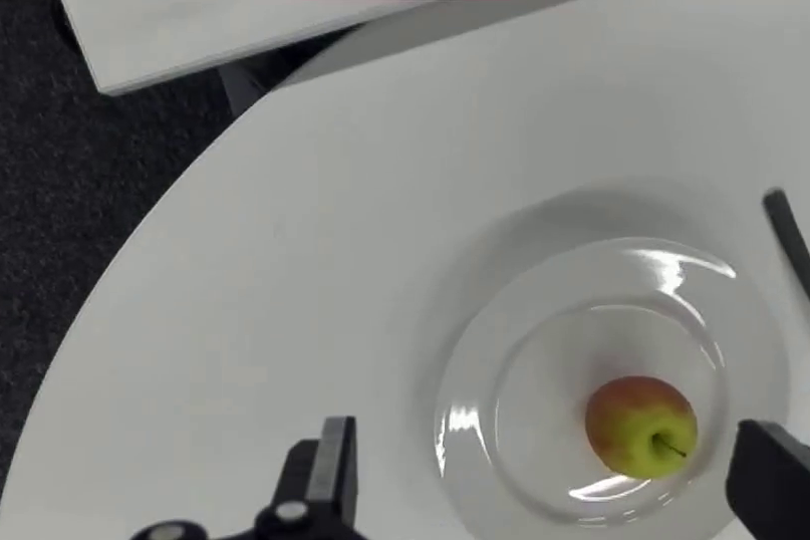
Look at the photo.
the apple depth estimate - 422mm
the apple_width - 67mm
